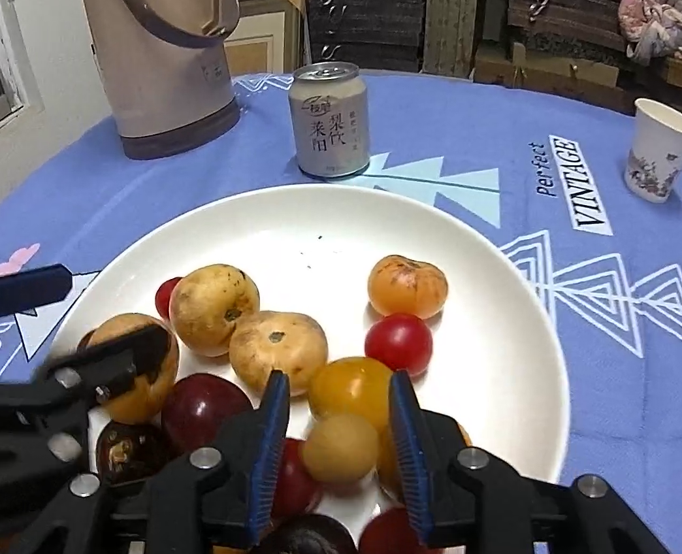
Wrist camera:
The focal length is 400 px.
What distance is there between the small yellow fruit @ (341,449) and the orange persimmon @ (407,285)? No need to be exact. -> Close to 0.09 metres.
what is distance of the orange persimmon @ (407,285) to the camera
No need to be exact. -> 0.19 metres from the camera.
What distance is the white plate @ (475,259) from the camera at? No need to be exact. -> The camera is 0.21 metres from the white plate @ (475,259).
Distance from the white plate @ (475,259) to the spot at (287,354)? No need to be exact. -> Somewhere around 0.11 metres.
